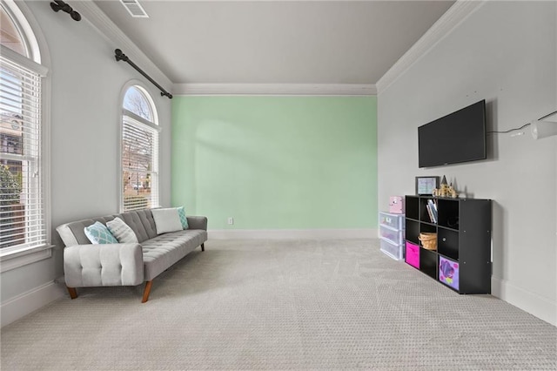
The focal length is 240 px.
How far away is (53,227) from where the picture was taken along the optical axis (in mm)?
2225

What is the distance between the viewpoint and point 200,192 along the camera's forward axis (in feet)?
15.4

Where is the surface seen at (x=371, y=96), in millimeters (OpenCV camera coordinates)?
(1846, -1776, 4777)

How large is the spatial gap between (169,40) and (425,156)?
3733 millimetres

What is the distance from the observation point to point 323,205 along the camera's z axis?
476 centimetres

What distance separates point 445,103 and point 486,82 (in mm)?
555

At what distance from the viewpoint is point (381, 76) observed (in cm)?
434

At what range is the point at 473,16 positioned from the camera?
2.46 m

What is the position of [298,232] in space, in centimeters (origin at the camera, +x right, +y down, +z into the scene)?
(40, 92, 471)

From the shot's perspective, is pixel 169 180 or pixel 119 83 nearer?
pixel 119 83

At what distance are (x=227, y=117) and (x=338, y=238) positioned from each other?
322cm

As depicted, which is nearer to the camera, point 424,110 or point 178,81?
point 424,110

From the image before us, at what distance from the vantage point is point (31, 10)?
2.03 meters

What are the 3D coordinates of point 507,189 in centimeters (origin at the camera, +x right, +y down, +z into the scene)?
(202, 3, 212)

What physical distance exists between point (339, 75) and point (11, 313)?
4936 mm

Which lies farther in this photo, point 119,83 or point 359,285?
point 119,83

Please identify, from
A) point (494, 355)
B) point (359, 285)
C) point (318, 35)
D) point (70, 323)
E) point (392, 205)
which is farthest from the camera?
point (392, 205)

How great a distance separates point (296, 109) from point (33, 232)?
4107mm

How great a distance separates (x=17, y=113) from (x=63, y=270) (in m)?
1.43

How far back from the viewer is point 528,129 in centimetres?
192

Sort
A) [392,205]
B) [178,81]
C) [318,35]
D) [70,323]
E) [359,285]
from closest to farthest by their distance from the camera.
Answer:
1. [70,323]
2. [359,285]
3. [318,35]
4. [392,205]
5. [178,81]

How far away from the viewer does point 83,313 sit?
6.47 ft

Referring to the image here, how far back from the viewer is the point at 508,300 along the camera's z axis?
210 cm
